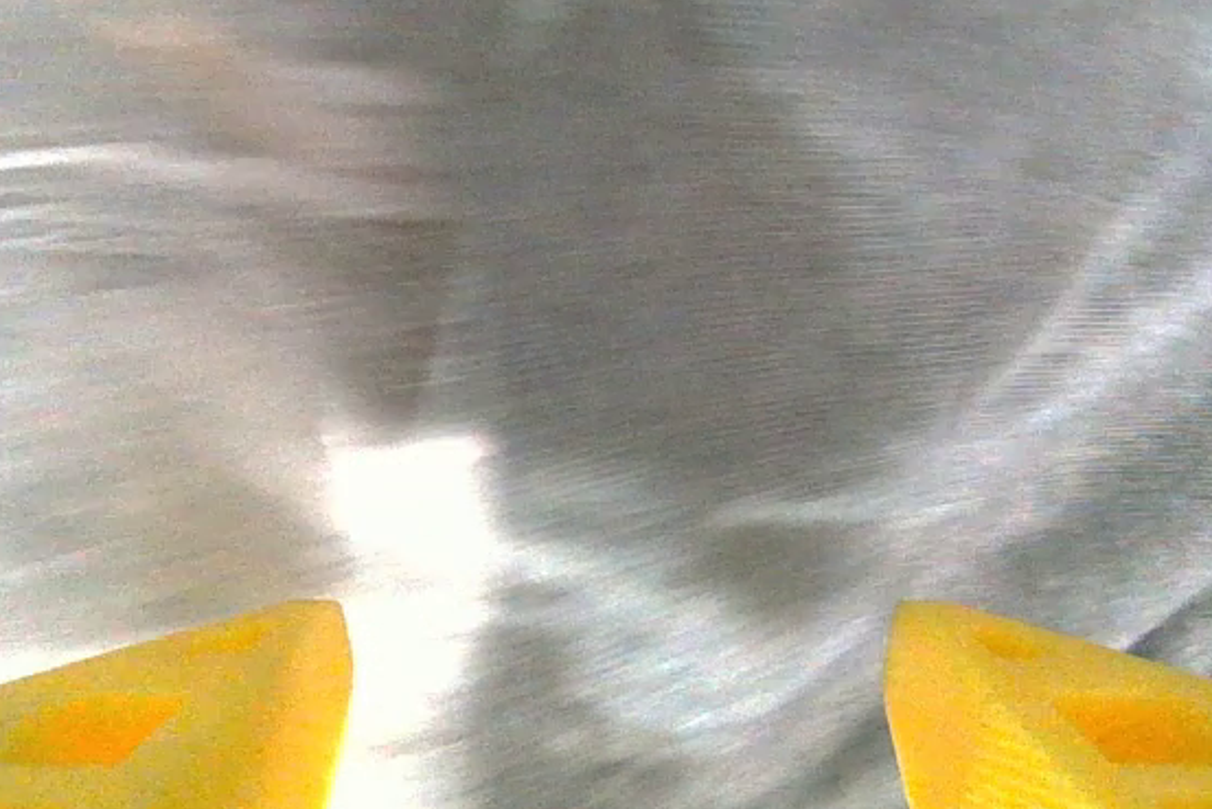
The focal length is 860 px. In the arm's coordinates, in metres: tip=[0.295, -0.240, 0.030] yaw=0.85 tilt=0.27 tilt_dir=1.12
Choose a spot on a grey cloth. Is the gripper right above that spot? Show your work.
Grey cloth: pixel (849, 128)
Spot straight below the gripper: (585, 564)
Gap right in the image ≈ 0.030 m
Gap up in the image ≈ 0.053 m
Image right, in the arm's axes = (cos(yaw), sin(yaw)) = (cos(0.85), sin(0.85)) = (0.660, 0.751)
Image up, in the arm's axes = (-sin(yaw), cos(yaw)) = (-0.751, 0.660)
Move = gap right × image right + gap up × image up = 0.030 × (0.660, 0.751) + 0.053 × (-0.751, 0.660) = (-0.020, 0.058) m
Goal = tip + move = (0.295, -0.240) + (-0.020, 0.058) = (0.275, -0.182) m
Length of the move = √((-0.020)² + 0.058²) = 0.061 m
Lined up (within 0.02 m)? 0.061 ≥ 0.02, so no
